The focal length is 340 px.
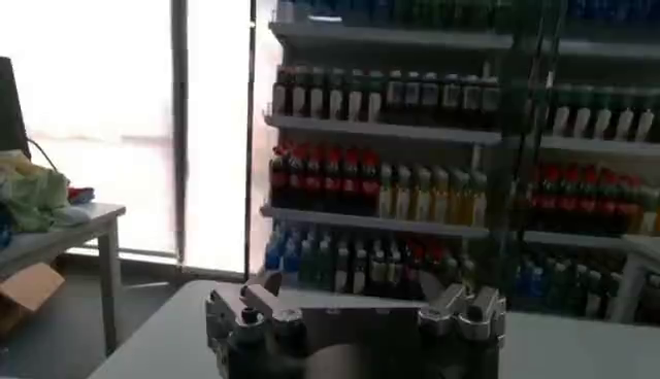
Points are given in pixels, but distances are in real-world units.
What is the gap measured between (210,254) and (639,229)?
212.5 centimetres

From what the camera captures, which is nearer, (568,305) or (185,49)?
(568,305)

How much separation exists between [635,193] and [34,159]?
3.088m

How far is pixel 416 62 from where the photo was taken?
4.959ft

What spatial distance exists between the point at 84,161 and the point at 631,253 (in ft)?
9.030

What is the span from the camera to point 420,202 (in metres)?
1.309

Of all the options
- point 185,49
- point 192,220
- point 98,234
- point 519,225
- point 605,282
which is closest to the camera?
point 98,234

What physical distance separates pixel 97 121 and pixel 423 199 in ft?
6.486

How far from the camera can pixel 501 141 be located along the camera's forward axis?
126.4cm

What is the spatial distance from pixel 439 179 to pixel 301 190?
53.4 centimetres

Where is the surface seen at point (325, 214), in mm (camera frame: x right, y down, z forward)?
(-21, 81, 1315)

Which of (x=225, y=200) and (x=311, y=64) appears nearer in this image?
(x=311, y=64)

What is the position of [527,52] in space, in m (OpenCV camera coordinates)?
(0.659, -0.476, 1.132)

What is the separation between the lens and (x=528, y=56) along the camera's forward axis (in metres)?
1.129

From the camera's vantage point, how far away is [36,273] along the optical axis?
69.00 inches

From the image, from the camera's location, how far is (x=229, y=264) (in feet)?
7.040

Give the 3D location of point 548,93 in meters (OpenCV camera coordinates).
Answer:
(0.714, -0.331, 1.110)

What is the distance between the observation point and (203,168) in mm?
2033

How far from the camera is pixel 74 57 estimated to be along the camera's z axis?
1.981 m

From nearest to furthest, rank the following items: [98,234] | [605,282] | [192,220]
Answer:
[98,234] < [605,282] < [192,220]

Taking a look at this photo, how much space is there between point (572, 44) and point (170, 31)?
1.923 metres

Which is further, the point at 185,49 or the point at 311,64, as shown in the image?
the point at 185,49

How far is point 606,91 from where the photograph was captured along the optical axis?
1.231 meters
